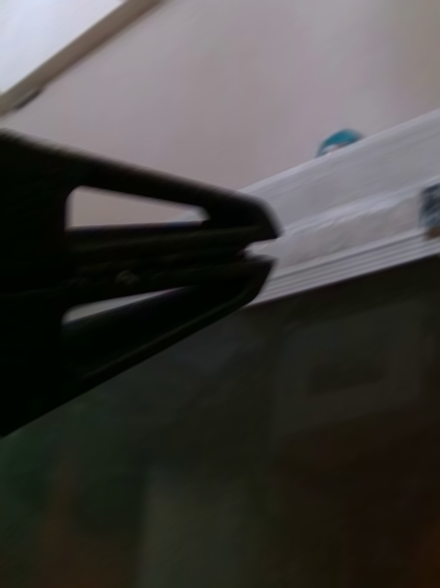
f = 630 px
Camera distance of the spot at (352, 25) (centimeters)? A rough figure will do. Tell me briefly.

About 63 cm from the camera.

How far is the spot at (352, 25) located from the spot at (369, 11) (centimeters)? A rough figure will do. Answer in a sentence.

It's about 2 cm.

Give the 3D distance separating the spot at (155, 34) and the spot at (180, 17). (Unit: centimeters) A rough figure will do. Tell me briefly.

6 cm

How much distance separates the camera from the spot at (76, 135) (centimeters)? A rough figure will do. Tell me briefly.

101 cm or so.

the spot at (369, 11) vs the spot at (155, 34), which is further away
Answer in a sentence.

The spot at (155, 34) is further away.

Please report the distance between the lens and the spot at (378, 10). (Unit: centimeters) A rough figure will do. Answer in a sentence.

Its depth is about 61 cm.

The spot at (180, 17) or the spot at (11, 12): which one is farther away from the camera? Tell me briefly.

the spot at (11, 12)

